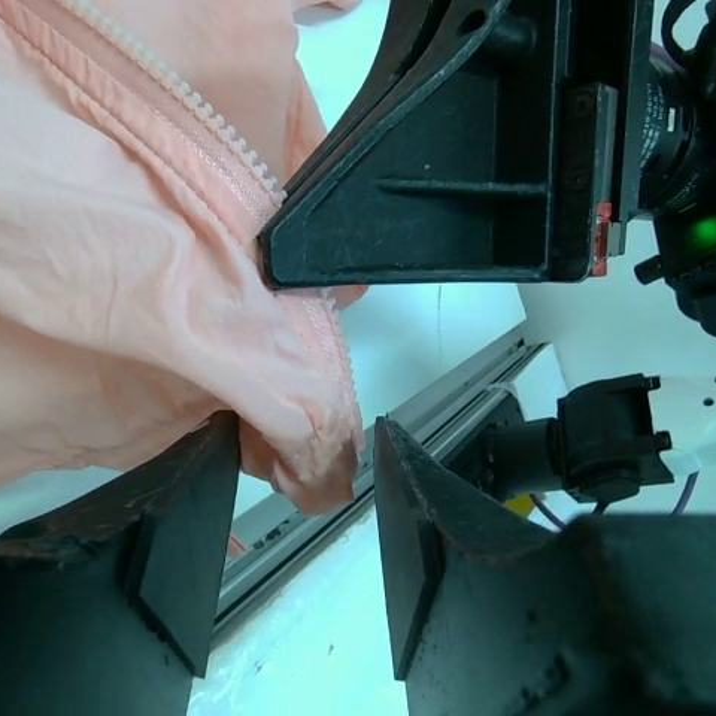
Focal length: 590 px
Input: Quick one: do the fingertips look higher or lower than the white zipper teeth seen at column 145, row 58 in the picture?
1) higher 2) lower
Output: 2) lower
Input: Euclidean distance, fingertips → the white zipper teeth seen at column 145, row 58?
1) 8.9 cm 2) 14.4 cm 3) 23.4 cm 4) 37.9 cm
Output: 1) 8.9 cm
